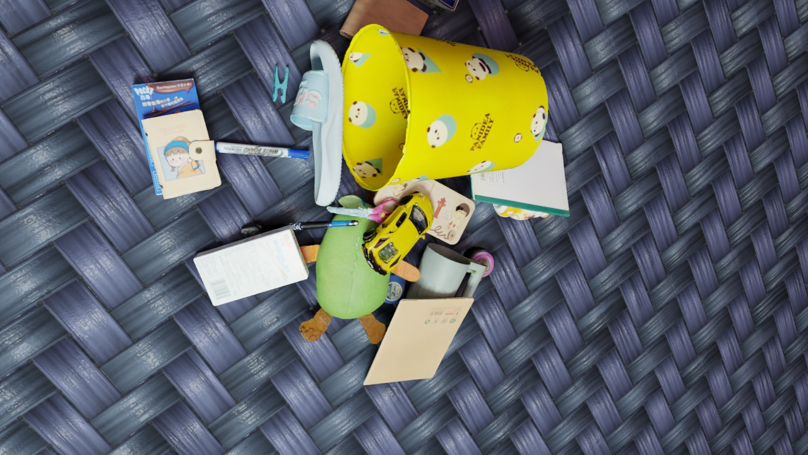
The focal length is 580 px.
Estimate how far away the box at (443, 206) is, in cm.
99.5
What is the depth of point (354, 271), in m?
0.913
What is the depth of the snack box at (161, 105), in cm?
84.1
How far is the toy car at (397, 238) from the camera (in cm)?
91.5
